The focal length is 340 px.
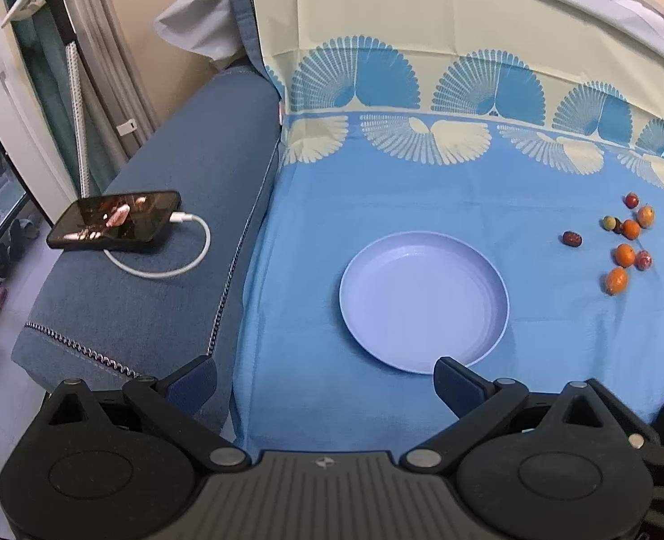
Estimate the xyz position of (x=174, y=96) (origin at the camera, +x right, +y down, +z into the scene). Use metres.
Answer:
(-0.491, -0.546, 0.863)

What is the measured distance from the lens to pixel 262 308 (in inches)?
16.08

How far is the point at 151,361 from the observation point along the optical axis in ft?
0.819

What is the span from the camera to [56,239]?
0.896 feet

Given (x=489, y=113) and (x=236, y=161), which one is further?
(x=489, y=113)

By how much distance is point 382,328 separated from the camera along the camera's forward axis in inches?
14.86

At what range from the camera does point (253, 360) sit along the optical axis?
0.356 m

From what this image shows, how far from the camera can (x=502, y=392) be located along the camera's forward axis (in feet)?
0.280

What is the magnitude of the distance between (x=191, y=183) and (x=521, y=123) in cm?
70.0

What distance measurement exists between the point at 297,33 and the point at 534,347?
0.688 m

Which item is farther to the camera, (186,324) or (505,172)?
(505,172)

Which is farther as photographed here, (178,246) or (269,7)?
(269,7)

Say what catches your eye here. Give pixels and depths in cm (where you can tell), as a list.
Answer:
- black smartphone (115, 221): 28.9 cm
- white charging cable (165, 274)
- round pale lilac plastic plate (424, 302): 39.3 cm

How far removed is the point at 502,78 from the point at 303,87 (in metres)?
0.433

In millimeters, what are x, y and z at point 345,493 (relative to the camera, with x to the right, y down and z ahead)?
(2, 39, 49)

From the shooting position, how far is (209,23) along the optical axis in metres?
0.546

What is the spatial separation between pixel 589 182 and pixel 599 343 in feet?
1.234

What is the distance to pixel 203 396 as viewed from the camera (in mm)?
118
